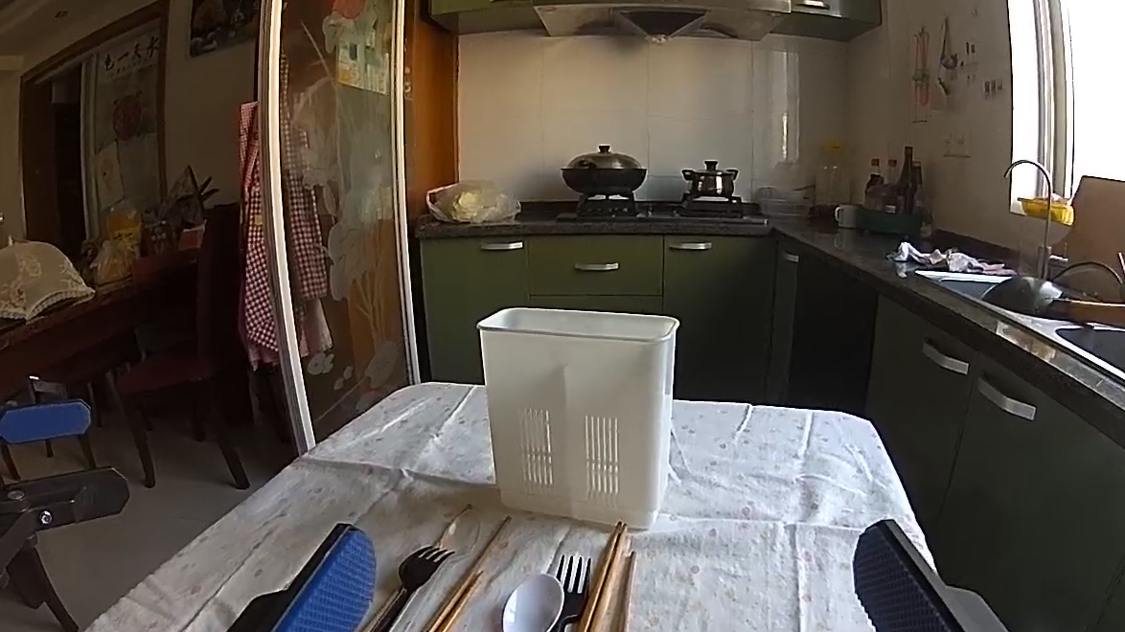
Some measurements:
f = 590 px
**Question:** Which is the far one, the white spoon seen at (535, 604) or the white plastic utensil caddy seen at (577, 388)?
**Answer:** the white plastic utensil caddy

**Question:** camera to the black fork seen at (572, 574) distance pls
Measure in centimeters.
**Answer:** 39.3 cm

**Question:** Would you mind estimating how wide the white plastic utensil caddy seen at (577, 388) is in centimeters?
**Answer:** 13.9 cm

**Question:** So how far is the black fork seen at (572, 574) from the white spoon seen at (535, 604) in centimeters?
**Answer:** 4.1 cm

